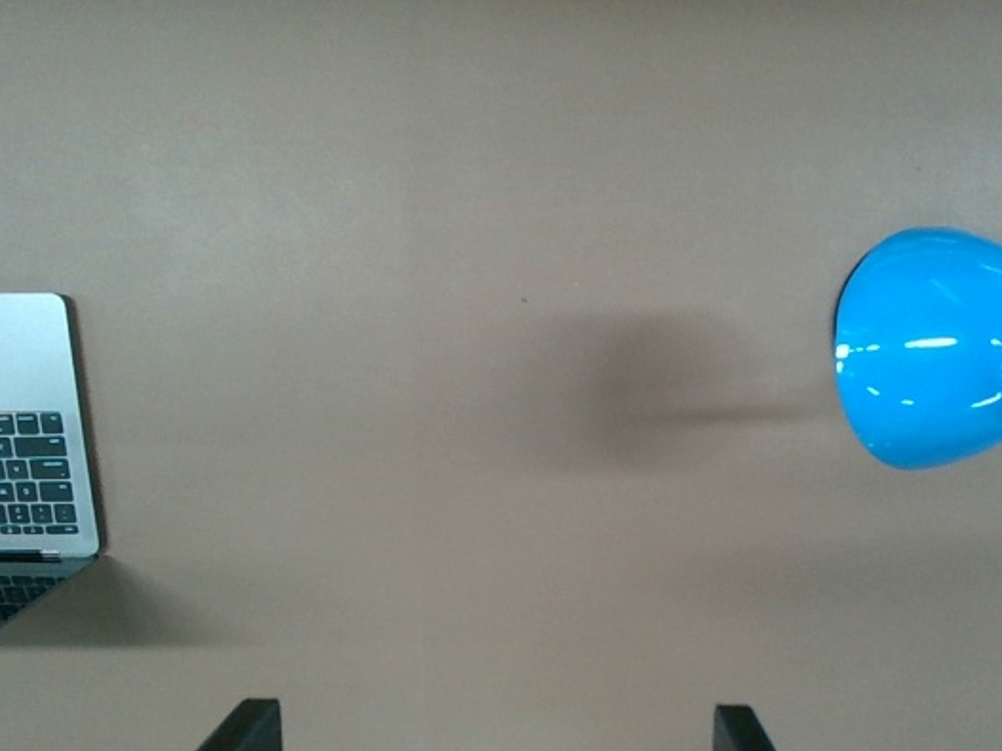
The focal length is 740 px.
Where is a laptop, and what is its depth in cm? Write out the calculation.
Pixel: (18, 500)
Endpoints: (19, 293), (19, 611)
Size in the image = 611 - 293 = 318 px
Physical size: about 24.0 cm
Distance = focal length * physical size / size in the image = 740 * 24.0 / 318 = 55.8 cm
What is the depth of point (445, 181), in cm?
55.2
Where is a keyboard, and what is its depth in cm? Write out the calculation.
Pixel: (4, 462)
Endpoints: (6, 413), (9, 535)
Size in the image = sqrt((9 - 6)^2 + (535 - 413)^2) = 122 px
Physical size: about 10.1 cm
Distance = focal length * physical size / size in the image = 740 * 10.1 / 122 = 61.3 cm
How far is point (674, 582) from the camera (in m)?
0.613
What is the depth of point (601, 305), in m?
0.569
